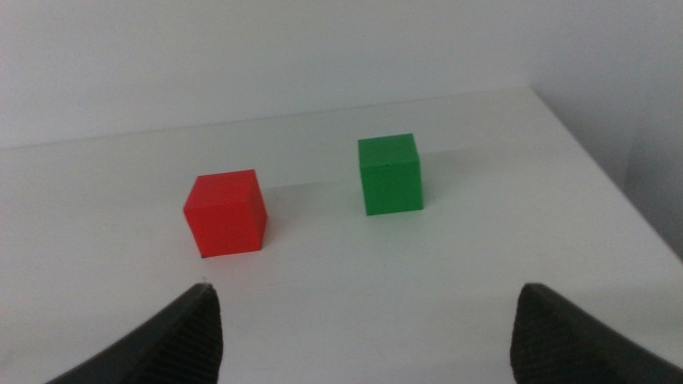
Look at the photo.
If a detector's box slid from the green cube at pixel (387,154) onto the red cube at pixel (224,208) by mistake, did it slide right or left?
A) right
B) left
B
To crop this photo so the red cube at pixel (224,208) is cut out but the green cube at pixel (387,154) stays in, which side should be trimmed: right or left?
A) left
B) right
A
